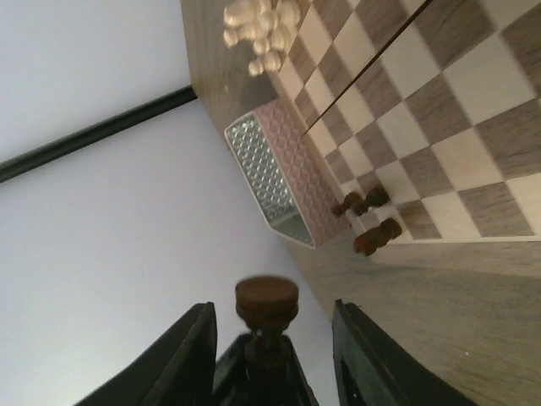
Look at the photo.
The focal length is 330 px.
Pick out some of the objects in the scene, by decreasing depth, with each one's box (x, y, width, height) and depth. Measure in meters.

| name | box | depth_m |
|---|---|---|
| pink textured box | [252, 99, 98, 149] | 0.366 |
| light wooden chess piece | [223, 19, 46, 28] | 0.295 |
| light wooden chess piece | [249, 51, 33, 26] | 0.288 |
| light wooden chess piece | [253, 24, 41, 32] | 0.260 |
| wooden chessboard | [280, 0, 261, 243] | 0.167 |

